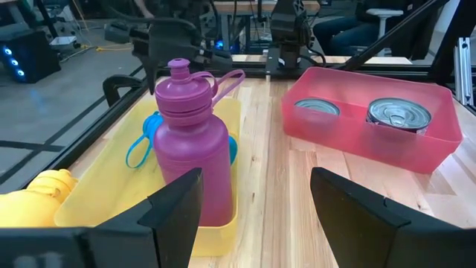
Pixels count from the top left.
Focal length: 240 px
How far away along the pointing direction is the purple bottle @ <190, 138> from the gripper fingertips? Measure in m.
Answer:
roughly 0.102 meters
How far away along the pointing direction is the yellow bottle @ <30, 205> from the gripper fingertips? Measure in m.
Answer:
roughly 0.121 meters
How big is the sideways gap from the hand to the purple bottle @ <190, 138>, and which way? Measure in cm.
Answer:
left by 5.3 centimeters
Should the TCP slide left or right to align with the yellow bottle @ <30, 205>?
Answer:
left
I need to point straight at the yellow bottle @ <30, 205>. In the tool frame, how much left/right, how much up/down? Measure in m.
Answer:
left by 0.238 meters / down by 0.104 meters
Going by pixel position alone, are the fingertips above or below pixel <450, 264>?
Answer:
above
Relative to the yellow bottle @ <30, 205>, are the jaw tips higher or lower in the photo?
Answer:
higher
